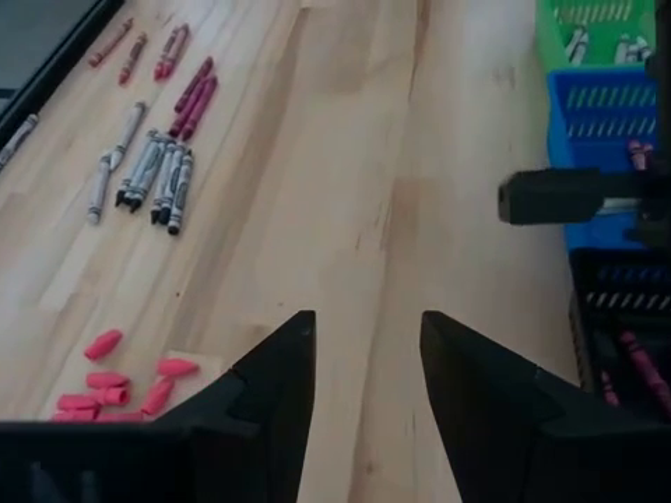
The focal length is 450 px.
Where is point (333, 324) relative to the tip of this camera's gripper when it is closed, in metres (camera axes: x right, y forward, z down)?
(-0.011, 0.190, 0.028)

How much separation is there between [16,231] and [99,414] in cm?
20.3

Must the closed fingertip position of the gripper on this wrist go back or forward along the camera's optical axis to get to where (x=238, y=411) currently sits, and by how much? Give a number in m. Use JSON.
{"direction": "back", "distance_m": 0.050}

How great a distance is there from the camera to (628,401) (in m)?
0.248

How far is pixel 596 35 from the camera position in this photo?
41.9cm

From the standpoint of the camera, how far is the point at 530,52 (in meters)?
0.427

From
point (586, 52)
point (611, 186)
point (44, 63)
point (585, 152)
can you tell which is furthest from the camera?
point (44, 63)

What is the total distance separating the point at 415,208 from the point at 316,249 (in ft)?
0.266

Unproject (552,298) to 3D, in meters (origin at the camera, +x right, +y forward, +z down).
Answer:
(0.140, 0.290, 0.030)

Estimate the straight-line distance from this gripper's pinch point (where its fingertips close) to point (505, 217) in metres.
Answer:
0.101

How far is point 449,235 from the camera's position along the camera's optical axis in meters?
0.326

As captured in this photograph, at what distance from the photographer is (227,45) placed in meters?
0.498

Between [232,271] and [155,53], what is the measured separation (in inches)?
12.61

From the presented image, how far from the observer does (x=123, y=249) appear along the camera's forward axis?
0.356m

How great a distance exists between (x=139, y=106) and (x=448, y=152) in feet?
0.990

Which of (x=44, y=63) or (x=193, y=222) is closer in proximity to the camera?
(x=193, y=222)

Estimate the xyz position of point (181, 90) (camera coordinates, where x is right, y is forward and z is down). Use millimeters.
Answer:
(-158, 463, -165)

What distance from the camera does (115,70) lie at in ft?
1.630

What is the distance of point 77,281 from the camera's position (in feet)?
1.128

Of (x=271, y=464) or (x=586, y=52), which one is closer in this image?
(x=271, y=464)

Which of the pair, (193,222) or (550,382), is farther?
(193,222)

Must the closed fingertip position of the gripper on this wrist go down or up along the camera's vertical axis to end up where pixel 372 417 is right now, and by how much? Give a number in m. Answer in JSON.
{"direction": "down", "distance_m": 0.077}

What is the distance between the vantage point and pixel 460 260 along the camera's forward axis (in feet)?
1.028

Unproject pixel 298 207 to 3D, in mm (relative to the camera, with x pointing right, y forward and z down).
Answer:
(-29, 358, -35)

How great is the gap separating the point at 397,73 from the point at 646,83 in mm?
205

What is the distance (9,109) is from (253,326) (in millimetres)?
367

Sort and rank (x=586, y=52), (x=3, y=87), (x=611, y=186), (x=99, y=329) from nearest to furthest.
(x=611, y=186) → (x=99, y=329) → (x=586, y=52) → (x=3, y=87)
